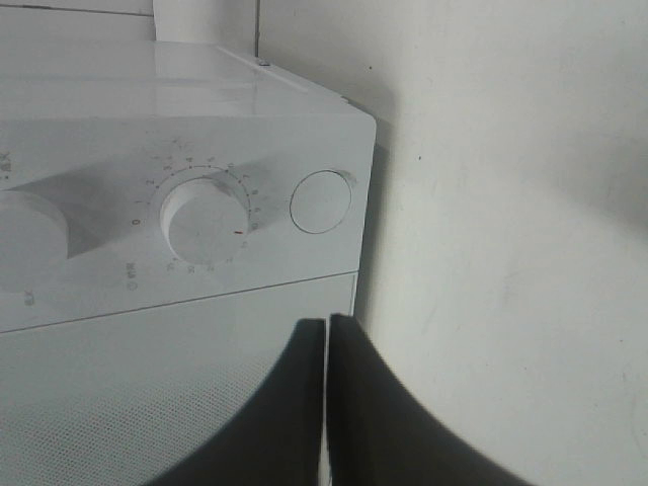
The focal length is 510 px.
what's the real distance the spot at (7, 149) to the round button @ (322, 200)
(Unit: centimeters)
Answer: 13.9
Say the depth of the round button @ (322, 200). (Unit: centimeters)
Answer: 26.3
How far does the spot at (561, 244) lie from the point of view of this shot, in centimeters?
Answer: 18.4
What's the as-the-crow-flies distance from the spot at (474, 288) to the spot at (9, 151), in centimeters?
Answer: 20.0
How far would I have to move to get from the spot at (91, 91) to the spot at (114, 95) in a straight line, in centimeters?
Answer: 1.2
